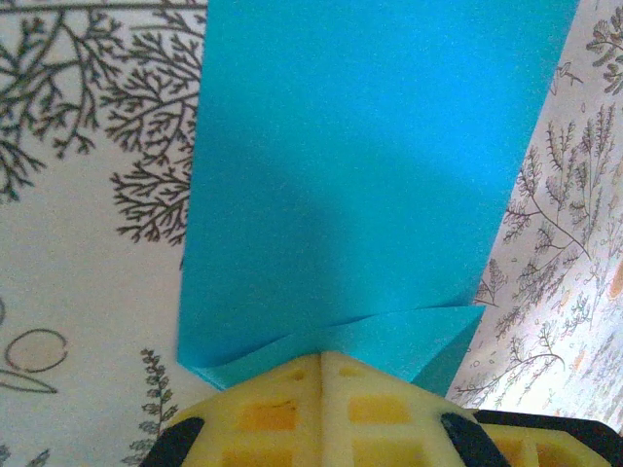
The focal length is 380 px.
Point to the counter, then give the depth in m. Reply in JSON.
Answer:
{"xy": [79, 195], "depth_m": 0.052}

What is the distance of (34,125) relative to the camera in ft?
0.155

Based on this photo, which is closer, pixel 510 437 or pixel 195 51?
pixel 195 51

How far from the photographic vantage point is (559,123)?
0.427ft

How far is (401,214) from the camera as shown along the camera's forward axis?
9.4 centimetres

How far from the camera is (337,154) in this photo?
76 mm

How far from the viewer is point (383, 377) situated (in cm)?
7.7

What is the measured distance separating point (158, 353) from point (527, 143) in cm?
12.1

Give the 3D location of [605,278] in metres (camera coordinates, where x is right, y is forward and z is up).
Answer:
(0.179, 0.231, -0.027)

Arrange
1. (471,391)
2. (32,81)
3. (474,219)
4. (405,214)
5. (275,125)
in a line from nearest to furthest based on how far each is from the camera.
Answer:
(32,81) < (275,125) < (405,214) < (474,219) < (471,391)

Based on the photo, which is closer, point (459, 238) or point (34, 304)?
point (34, 304)

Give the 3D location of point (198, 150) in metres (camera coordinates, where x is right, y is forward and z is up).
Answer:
(-0.019, 0.060, 0.013)

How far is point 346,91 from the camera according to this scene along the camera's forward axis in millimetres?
73

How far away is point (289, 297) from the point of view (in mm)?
81

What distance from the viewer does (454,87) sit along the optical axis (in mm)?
91

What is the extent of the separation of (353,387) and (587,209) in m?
0.160

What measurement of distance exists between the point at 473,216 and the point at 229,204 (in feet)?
0.259
